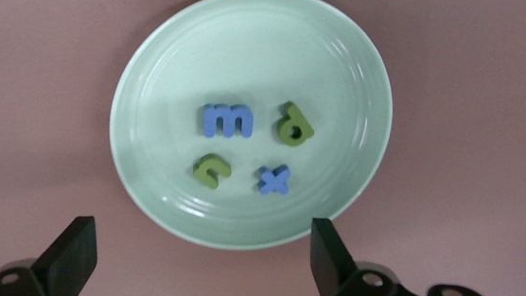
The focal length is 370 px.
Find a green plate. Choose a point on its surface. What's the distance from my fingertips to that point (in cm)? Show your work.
Where the fingertips would meet: pixel (203, 239), depth ≈ 16.4 cm
Green plate: pixel (262, 49), depth ≈ 26.1 cm
Forward = object depth − fingertip depth = 26.1 − 16.4 = 9.7 cm
Right of the fingertips ≈ 3.6 cm
Down from the fingertips ≈ -9.8 cm
Total distance = √(forward² + right² + down²) = √(9.7² + 3.6² + (-9.8)²) = 14.3 cm
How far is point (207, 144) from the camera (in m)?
0.28
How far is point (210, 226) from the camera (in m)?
0.30
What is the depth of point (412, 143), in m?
0.31
